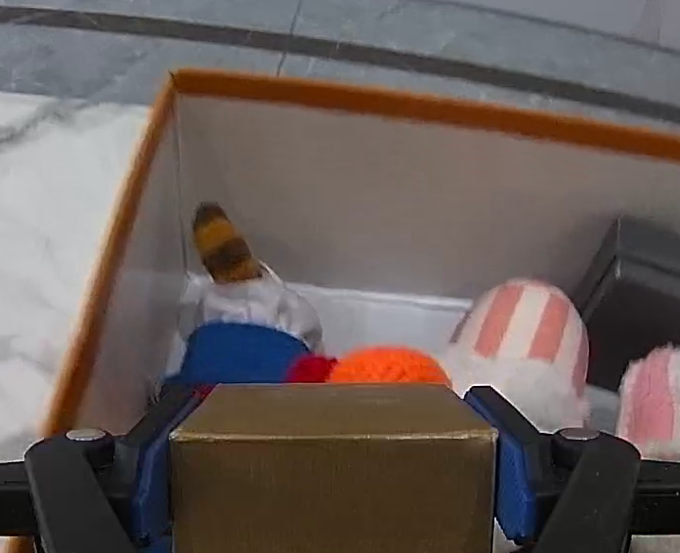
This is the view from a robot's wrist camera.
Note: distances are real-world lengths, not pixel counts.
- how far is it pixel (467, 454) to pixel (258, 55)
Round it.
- 44 inches
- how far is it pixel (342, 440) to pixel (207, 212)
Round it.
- 6 inches
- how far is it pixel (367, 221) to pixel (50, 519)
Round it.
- 8 inches
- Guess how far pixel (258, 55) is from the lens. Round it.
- 45 inches
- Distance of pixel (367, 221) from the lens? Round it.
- 11 inches
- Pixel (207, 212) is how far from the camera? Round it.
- 10 inches
